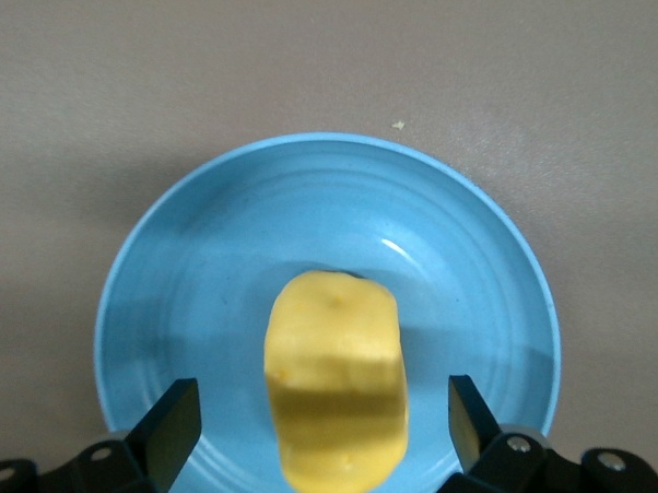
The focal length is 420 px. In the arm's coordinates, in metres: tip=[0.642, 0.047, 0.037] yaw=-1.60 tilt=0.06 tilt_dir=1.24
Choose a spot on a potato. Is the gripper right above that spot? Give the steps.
Potato: at (333, 378)
Where the gripper would land: (324, 386)
Error right in the picture: about 0.005 m
Error up in the picture: about 0.007 m
Picture right, in the arm's axes = (cos(yaw), sin(yaw)) = (cos(-1.60), sin(-1.60)) = (-0.029, -1.000)
Picture up, in the arm's axes = (-sin(yaw), cos(yaw)) = (1.000, -0.029)
Move = error right * picture right + error up * picture up = 0.005 * (-0.029, -1.000) + 0.007 * (1.000, -0.029) = (0.007, -0.005) m
New position = tip + move = (0.642, 0.047) + (0.007, -0.005) = (0.649, 0.042) m
Length of the move = sqrt(0.007^2 + (-0.005)^2) = 0.009 m
Lined up (within 0.02 m)? 0.009 < 0.02, so yes
